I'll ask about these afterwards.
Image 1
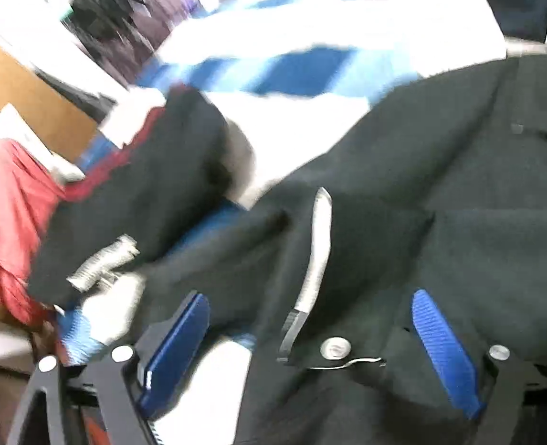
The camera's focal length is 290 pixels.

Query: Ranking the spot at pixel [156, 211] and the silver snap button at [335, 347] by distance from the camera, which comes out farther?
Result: the spot at pixel [156, 211]
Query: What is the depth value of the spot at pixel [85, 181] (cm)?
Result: about 54.2 cm
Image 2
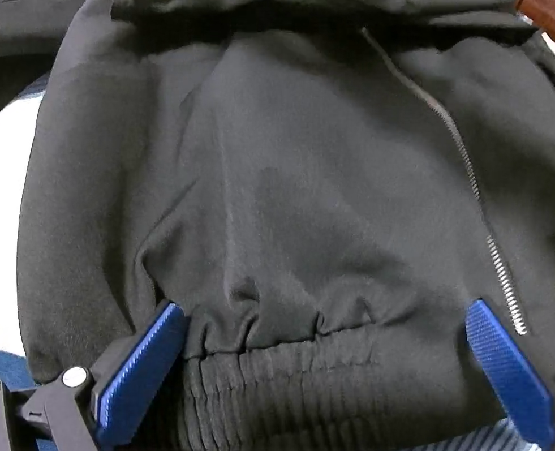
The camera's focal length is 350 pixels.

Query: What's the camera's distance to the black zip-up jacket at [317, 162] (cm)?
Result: about 15.2 cm
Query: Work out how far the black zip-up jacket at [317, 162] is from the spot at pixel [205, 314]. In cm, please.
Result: about 8.0 cm
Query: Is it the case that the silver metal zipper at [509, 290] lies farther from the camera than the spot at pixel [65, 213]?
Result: yes
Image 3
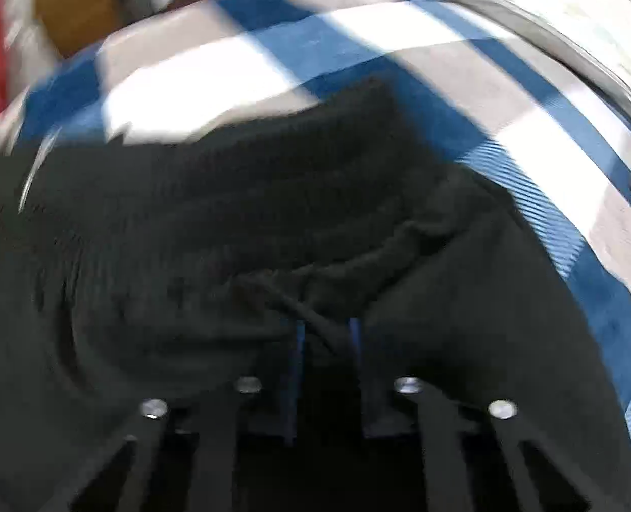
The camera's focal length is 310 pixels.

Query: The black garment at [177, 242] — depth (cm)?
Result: about 16.2 cm
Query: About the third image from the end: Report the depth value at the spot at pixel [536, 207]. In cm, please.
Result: about 16.7 cm
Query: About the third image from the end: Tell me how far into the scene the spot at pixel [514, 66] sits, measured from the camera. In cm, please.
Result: about 19.2 cm
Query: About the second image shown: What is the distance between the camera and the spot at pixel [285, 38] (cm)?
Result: about 21.3 cm
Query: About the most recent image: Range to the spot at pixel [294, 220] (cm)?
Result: about 17.0 cm
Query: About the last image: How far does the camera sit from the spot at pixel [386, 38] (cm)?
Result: about 32.1 cm
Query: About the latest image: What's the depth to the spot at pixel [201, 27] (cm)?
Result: about 29.9 cm
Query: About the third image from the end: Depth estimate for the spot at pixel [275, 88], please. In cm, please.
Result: about 44.7 cm
